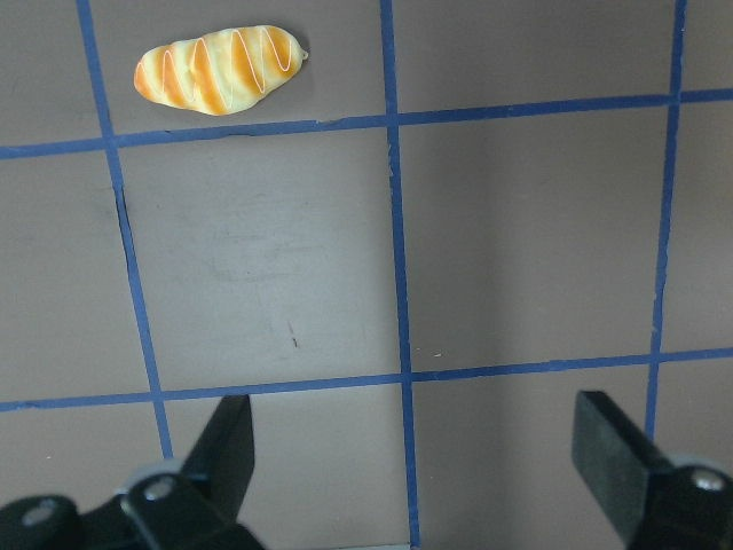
Query: The spot at x=254, y=484: how much farther than the spot at x=355, y=92 in m? Just the number.
Result: 0.100
Query: Calculate the distance from the spot at x=355, y=92 to the spot at x=469, y=22. (in m) Just the number.
Result: 0.107
Query: The spot at x=138, y=364 — depth in m? Just the number.
Result: 0.510
Query: Which is closer: the spot at x=582, y=329, the spot at x=469, y=22?
Result: spot at x=469, y=22
Query: I need the actual distance from the spot at x=138, y=364 to the spot at x=254, y=484, not the on-screen one. (in m) Just the number.
Result: 0.169
Query: depth of the spot at x=266, y=461
(in m) Just the number.
Result: 0.541
Query: Is the spot at x=306, y=120 less than 0.18 m from the camera? Yes or no?
Result: No.
